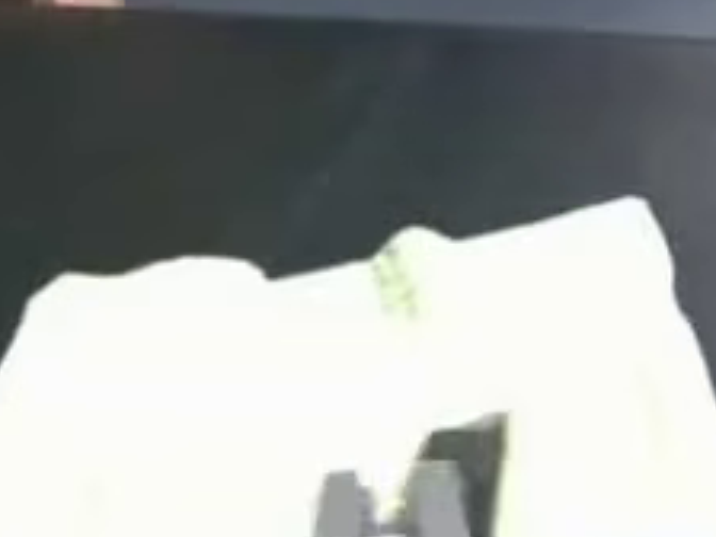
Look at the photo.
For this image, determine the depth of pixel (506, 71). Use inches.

13.4 in

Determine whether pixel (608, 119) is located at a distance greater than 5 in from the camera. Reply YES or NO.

YES

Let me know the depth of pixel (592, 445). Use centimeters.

23.2 cm

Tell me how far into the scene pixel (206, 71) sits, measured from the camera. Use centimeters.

36.8 cm

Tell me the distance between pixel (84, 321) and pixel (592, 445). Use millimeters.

123 mm

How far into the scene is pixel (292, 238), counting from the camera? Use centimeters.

29.5 cm

